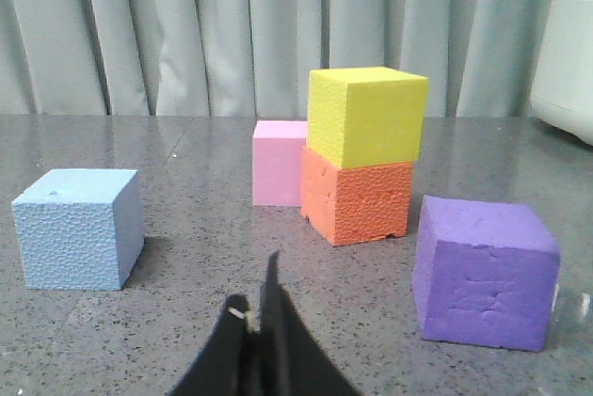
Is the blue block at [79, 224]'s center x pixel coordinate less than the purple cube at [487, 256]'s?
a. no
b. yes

b

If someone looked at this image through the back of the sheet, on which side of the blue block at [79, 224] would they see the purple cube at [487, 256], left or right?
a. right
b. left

b

